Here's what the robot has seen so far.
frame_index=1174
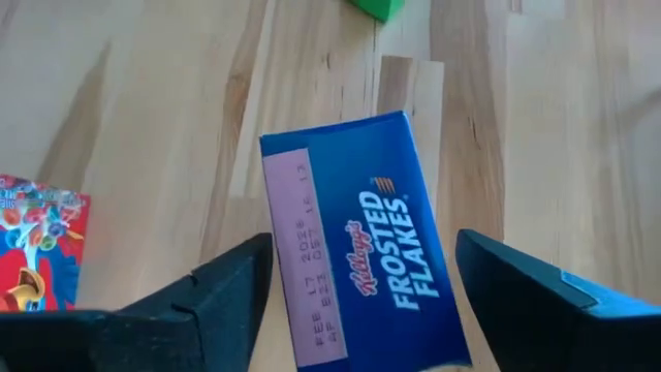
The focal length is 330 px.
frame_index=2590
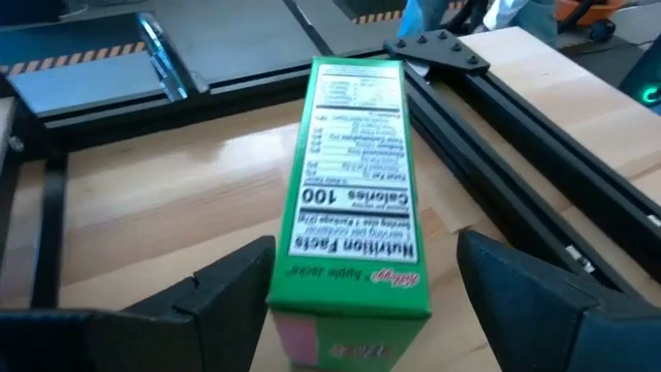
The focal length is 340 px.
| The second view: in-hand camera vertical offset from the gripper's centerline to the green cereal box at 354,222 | 0.5 inches up |
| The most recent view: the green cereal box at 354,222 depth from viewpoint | 3.8 inches |
